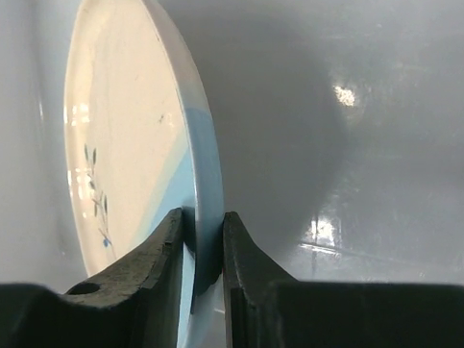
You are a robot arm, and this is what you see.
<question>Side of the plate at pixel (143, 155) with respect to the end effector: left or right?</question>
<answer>left</answer>
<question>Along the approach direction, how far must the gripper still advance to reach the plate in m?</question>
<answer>0.051</answer>
